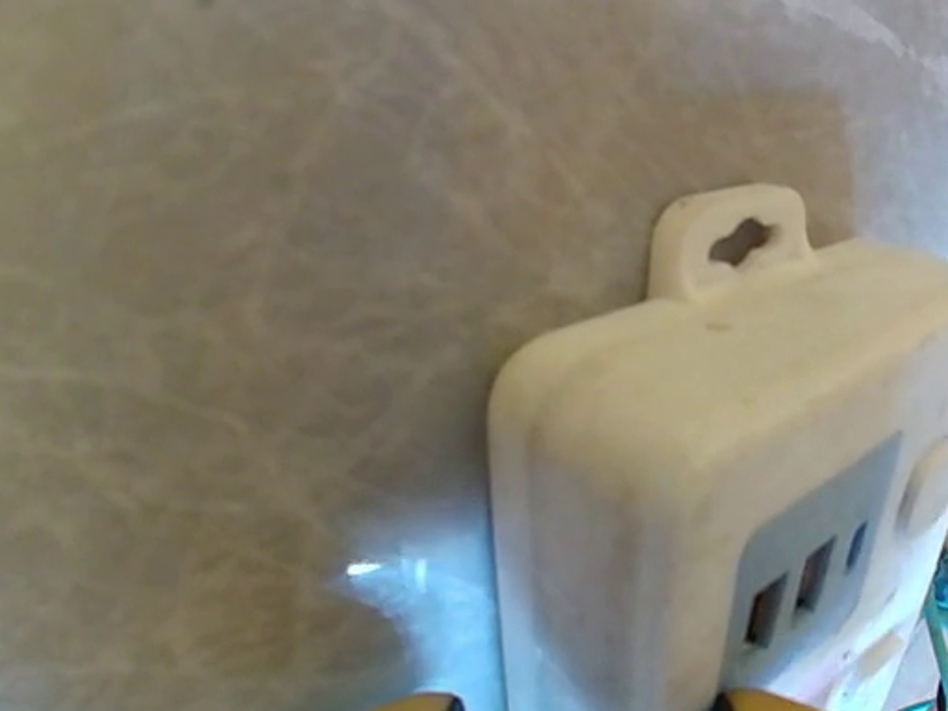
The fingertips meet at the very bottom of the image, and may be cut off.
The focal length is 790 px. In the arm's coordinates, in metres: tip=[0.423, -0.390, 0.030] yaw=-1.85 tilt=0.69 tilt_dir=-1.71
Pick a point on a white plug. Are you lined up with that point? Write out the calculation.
White plug: at (730, 458)
Spot straight below the gripper: (591, 708)
Gap right in the picture: about 0.007 m
Gap up in the picture: about 0.041 m
Picture right, in the arm's axes = (cos(yaw), sin(yaw)) = (cos(-1.85), sin(-1.85)) = (-0.276, -0.961)
Picture up, in the arm's axes = (-sin(yaw), cos(yaw)) = (0.961, -0.276)
Move = gap right * picture right + gap up * picture up = 0.007 * (-0.276, -0.961) + 0.041 * (0.961, -0.276) = (0.037, -0.018) m
Goal = tip + move = (0.423, -0.390) + (0.037, -0.018) = (0.460, -0.408) m
Length of the move = sqrt(0.037^2 + (-0.018)^2) = 0.041 m
Lined up (within 0.02 m)? 0.041 >= 0.02, so no
